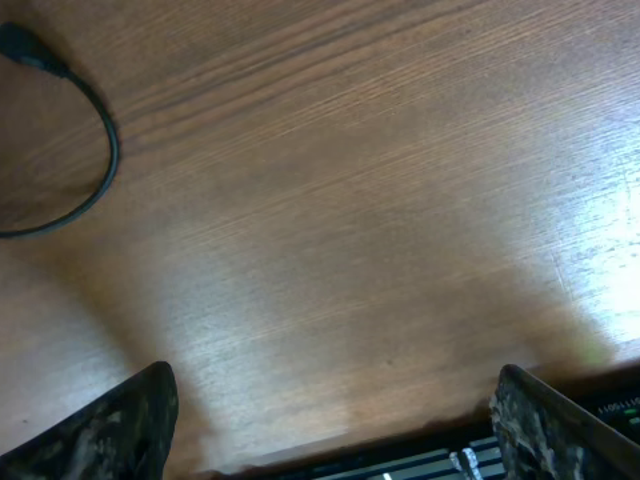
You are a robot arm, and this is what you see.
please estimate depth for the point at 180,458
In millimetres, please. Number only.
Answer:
443
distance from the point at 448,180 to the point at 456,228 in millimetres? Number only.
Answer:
37
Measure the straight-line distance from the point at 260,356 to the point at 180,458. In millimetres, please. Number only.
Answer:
163
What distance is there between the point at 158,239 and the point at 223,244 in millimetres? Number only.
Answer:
52
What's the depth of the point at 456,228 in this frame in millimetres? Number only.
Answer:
313
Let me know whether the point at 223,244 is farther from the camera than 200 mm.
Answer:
Yes.
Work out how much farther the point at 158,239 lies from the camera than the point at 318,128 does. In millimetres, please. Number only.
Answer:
48
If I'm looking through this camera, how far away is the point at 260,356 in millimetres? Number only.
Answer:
380
